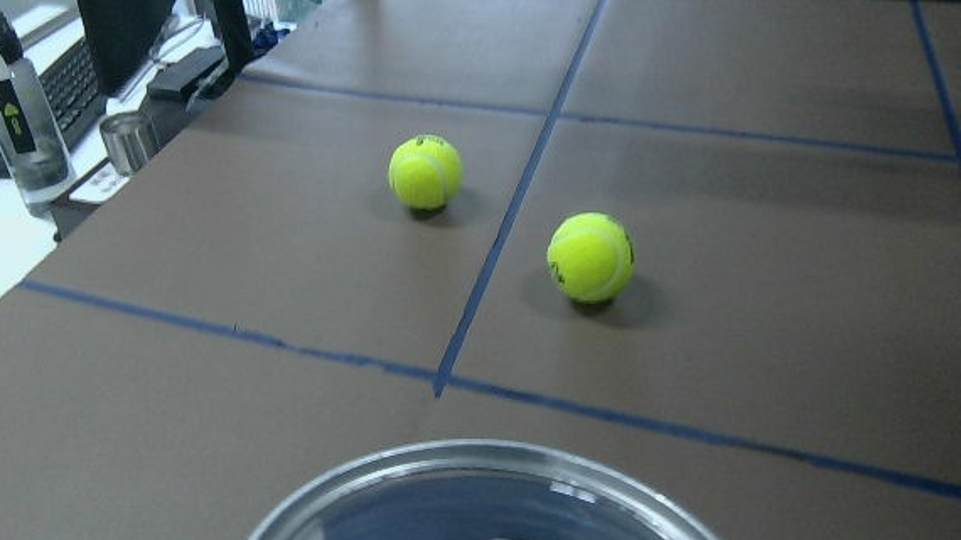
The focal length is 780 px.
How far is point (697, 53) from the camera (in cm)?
96.9
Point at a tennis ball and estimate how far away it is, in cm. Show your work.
Pixel: (592, 255)
Edge pixels: (590, 213), (590, 302)
Span in the image = 302 - 213 = 89 px
Actual span: about 7.0 cm
Depth = focal length * actual span / span in the image = 780 * 7.0 / 89 = 61.3 cm
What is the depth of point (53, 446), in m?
0.549
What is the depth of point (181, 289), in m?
0.676
